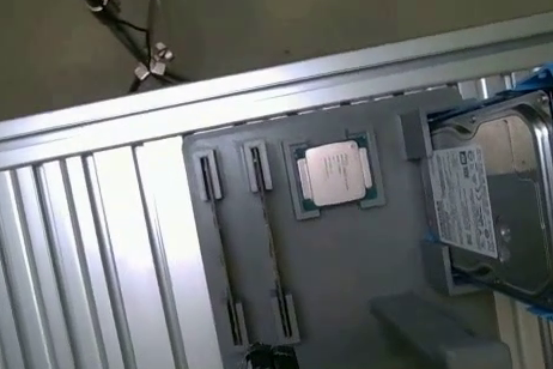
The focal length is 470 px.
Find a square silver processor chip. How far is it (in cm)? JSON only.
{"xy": [335, 170], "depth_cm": 33.0}
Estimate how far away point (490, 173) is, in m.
0.241
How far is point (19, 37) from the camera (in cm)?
125.2
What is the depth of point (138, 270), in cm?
36.3
